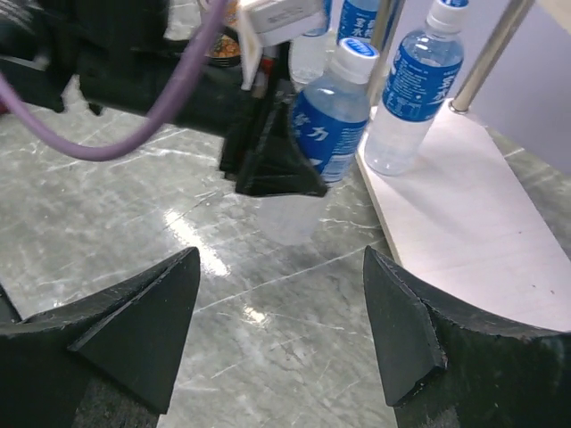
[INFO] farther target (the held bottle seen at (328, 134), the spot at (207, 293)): spot at (207, 293)
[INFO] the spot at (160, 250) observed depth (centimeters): 45.6
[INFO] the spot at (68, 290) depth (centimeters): 42.4
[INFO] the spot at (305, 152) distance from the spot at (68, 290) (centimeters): 34.6
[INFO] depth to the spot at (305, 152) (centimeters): 29.0
